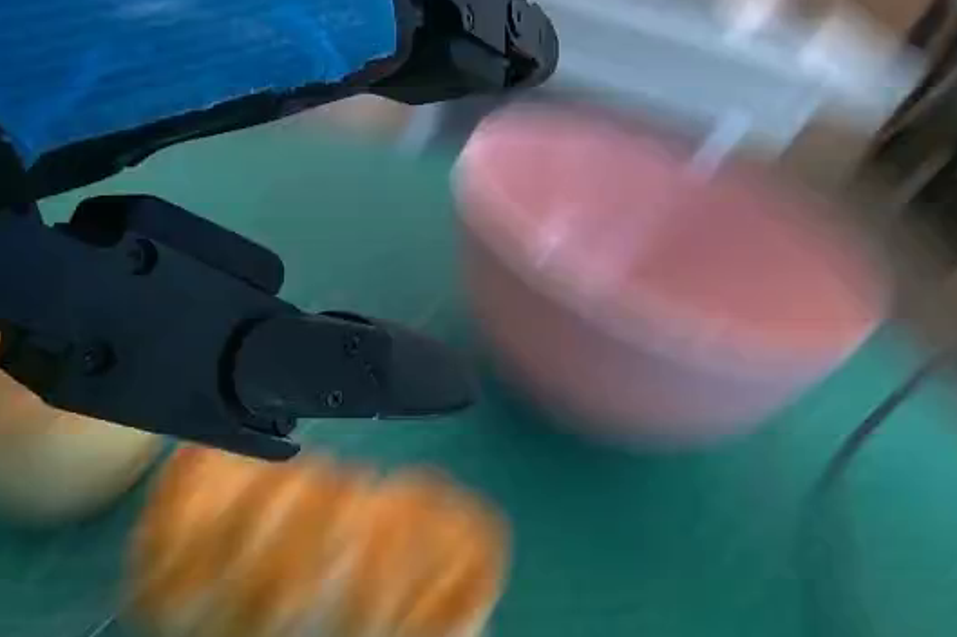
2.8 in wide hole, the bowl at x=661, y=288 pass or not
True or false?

false

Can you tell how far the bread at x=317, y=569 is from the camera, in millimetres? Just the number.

190

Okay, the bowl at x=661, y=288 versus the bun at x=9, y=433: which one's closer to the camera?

bun

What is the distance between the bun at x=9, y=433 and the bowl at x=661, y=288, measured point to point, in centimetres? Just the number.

32.6

